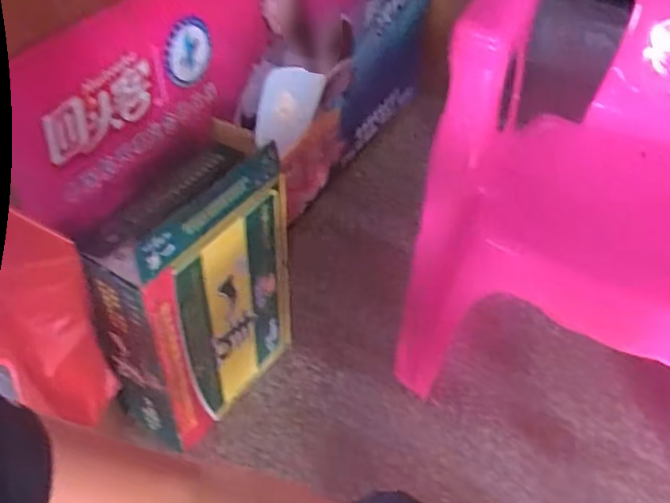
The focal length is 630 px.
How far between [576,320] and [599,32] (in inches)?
69.81

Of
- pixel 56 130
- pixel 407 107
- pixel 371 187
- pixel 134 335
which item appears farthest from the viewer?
pixel 407 107

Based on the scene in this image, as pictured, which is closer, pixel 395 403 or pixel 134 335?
pixel 134 335

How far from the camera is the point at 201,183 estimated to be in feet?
2.66

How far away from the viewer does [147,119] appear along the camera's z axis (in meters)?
0.77

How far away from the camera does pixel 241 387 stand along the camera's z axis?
1.03 meters

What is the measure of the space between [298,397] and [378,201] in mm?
519

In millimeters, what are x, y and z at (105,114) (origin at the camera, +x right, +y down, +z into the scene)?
(-258, -154, 708)

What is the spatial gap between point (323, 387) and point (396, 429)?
14.1 centimetres

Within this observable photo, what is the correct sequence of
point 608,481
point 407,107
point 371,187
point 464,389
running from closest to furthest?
point 608,481, point 464,389, point 371,187, point 407,107

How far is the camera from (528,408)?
3.525 feet

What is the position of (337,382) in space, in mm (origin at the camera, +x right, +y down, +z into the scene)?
(4, 224, 1081)

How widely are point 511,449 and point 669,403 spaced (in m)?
0.30

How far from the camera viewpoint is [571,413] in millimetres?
1066

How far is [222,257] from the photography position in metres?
0.81

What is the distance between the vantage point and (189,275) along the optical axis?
774mm

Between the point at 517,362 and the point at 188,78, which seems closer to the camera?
the point at 188,78

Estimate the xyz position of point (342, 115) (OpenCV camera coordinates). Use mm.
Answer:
(16, -268, 1237)

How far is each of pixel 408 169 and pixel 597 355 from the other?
0.61 meters

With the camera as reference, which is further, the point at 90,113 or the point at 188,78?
the point at 188,78

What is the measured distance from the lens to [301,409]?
1.05 metres

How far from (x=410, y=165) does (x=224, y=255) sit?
819 mm

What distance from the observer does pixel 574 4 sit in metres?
2.11
